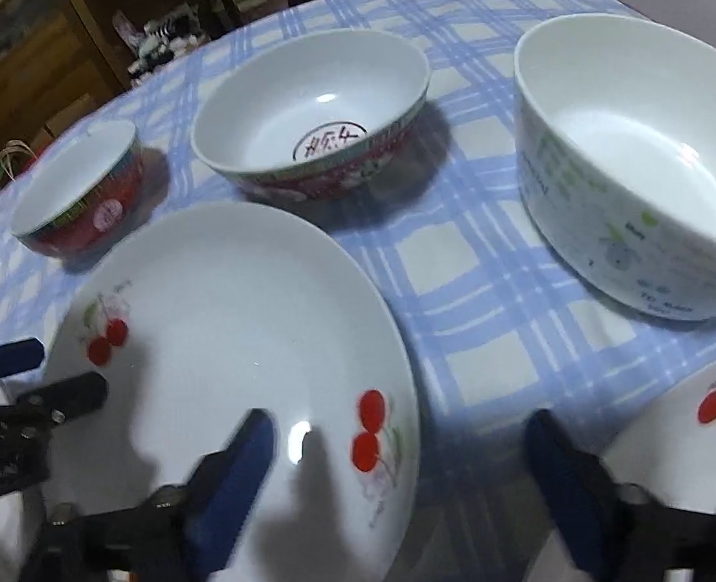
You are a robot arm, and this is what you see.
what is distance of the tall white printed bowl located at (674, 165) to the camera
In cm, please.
15.5 centimetres
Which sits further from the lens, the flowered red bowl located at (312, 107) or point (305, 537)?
The flowered red bowl located at (312, 107)
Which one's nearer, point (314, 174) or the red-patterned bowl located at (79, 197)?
Point (314, 174)
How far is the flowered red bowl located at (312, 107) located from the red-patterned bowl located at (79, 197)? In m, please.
0.143 metres
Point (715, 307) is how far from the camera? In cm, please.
9.7 centimetres
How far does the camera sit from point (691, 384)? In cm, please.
8.8 centimetres
